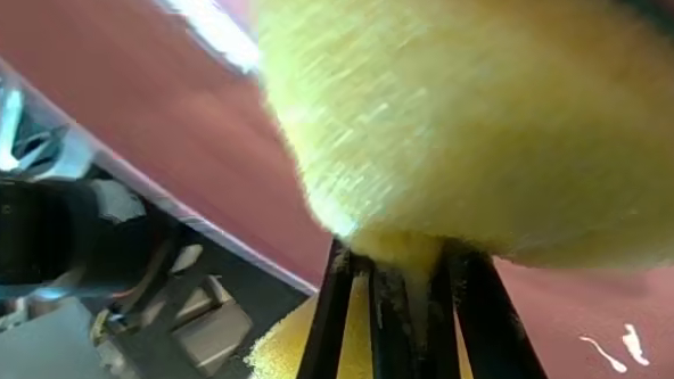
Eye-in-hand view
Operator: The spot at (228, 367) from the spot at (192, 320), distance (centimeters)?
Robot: 5.2 cm.
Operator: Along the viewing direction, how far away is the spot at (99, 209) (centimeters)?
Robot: 53.1 cm.
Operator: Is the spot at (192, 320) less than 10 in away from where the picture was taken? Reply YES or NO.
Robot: NO.
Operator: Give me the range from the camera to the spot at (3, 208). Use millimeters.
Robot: 450 mm.
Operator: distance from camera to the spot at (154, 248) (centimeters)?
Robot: 57.2 cm.
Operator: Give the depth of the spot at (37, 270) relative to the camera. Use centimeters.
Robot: 47.9 cm.
